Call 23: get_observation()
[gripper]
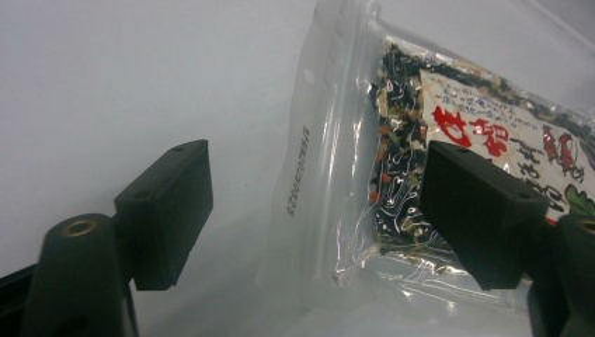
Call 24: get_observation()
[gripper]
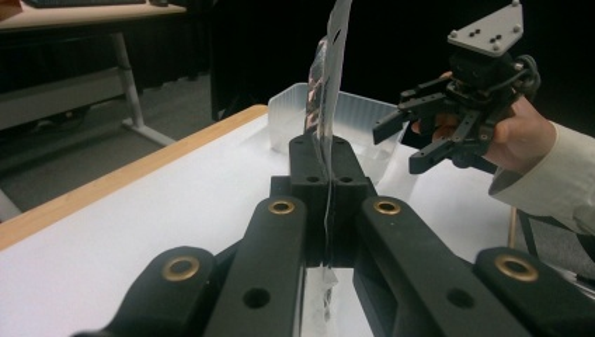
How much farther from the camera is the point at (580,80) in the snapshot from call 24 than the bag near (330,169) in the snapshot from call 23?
618 mm

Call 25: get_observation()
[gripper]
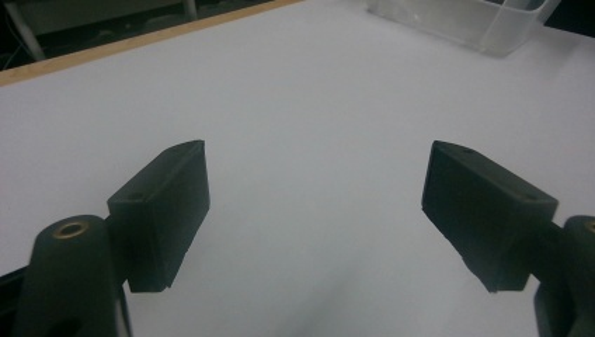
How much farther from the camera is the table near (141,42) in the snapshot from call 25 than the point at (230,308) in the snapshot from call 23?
250 mm

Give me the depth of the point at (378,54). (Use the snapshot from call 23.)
212 mm

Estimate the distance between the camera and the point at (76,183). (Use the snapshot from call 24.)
1416 mm

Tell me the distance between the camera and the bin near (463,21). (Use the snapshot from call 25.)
382 mm

